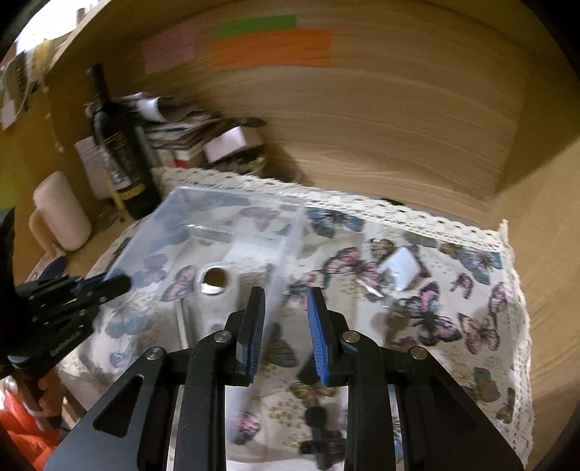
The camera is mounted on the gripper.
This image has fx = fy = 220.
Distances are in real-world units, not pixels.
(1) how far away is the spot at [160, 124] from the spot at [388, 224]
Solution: 39.2 cm
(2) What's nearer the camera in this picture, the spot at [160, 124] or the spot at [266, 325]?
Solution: the spot at [266, 325]
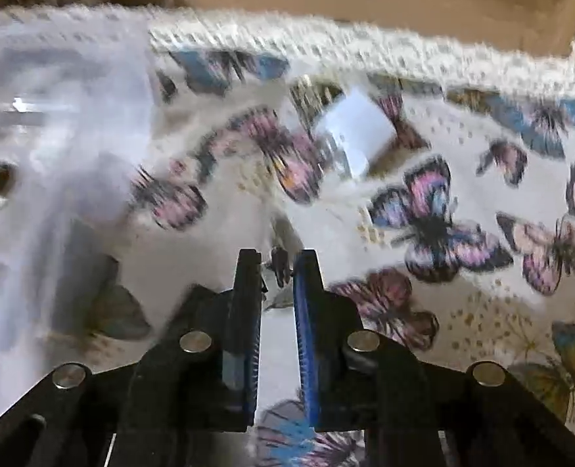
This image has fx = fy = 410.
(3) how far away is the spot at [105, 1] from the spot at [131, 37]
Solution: 16.5 cm
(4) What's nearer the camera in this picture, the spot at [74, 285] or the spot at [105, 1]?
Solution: the spot at [74, 285]
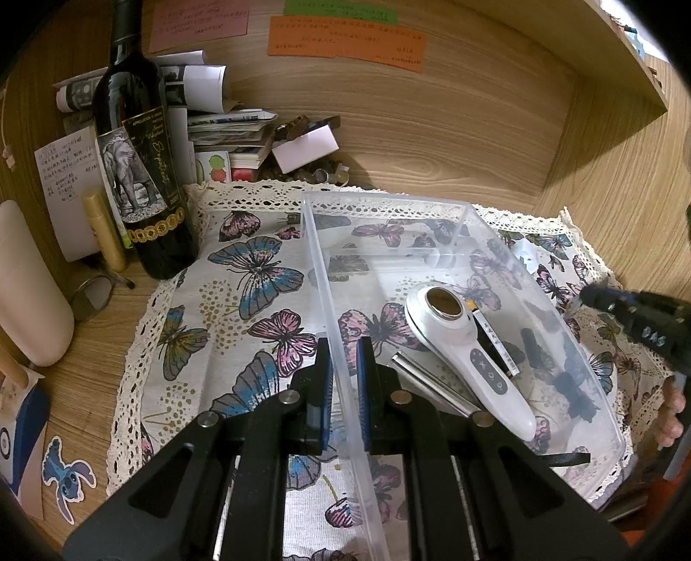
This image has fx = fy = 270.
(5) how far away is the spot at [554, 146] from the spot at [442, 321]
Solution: 46.5 cm
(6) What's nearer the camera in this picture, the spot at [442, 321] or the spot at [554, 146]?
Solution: the spot at [442, 321]
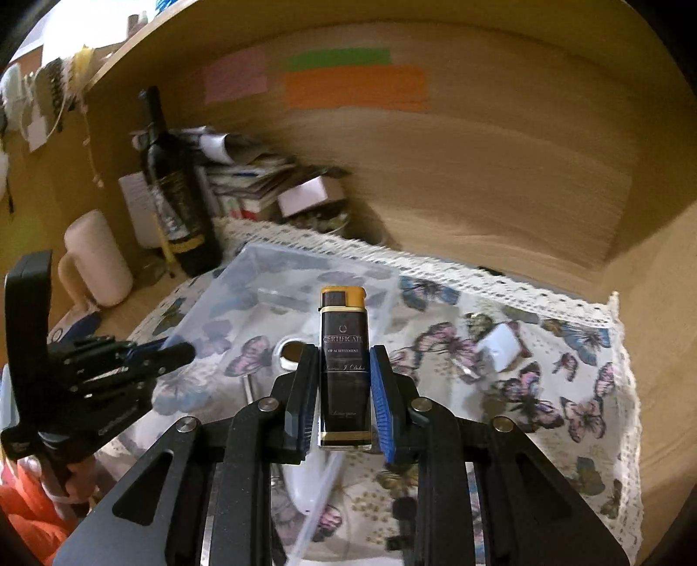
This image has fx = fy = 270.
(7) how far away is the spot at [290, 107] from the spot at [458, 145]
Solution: 24.4 cm
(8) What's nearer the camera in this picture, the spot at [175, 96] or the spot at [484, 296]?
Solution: the spot at [484, 296]
